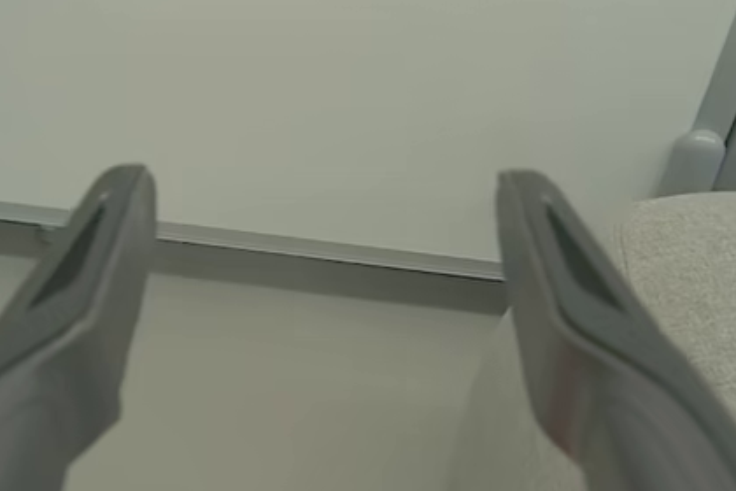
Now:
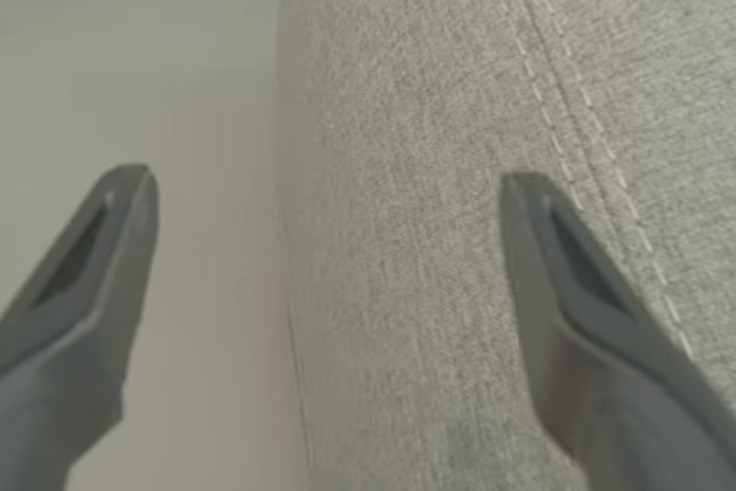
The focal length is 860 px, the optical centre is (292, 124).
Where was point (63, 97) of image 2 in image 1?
[256, 409]
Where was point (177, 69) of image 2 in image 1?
[352, 404]
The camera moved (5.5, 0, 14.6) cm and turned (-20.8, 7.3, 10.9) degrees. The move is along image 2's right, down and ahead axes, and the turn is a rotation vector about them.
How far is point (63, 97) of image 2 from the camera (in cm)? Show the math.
In image 1: (256, 409)
Lens distortion: small
With the camera's turn undone = (256, 409) rotated by (20.8, -7.3, -10.9) degrees = (173, 101)
Shift in x = 173 - 63 = 110 px
Pixels from centre = 173 - 292 = -119 px
Depth = (focal length * move right - pixels from centre * move ahead) / shift = (860 * 5.5 - (-119) * 14.6) / 110 = (4730 - (-1737.4)) / 110 = 6467.4 / 110 = 58.8 cm
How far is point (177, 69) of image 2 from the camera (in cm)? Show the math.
In image 1: (352, 404)
Lens distortion: small
With the camera's turn undone = (352, 404) rotated by (20.8, -7.3, -10.9) degrees = (262, 78)
Shift in x = 262 - 177 = 85 px
Pixels from centre = 262 - 292 = -30 px
Depth = (focal length * move right - pixels from centre * move ahead) / shift = (860 * 5.5 - (-30) * 14.6) / 85 = (4730 - (-438)) / 85 = 5168 / 85 = 60.8 cm
